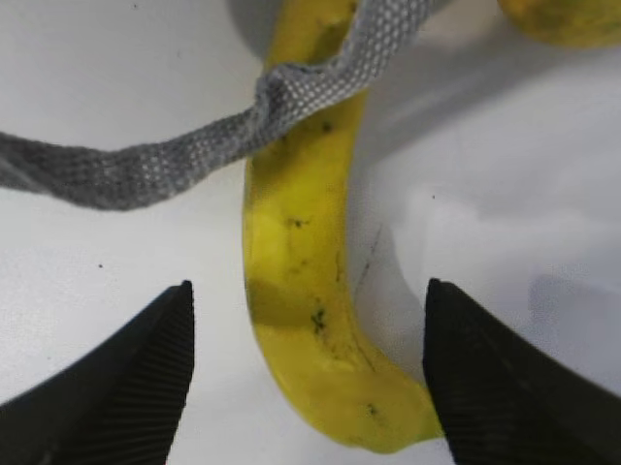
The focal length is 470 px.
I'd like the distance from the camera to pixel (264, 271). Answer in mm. Approximately 141 mm
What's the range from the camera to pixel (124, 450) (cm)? Approximately 7.8 cm
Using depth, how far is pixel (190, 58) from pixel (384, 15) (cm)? Approximately 9.7 cm
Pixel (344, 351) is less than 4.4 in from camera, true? Nope
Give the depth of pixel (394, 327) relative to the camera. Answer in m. Approximately 0.197 m
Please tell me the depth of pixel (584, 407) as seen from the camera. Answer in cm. Approximately 6.9 cm
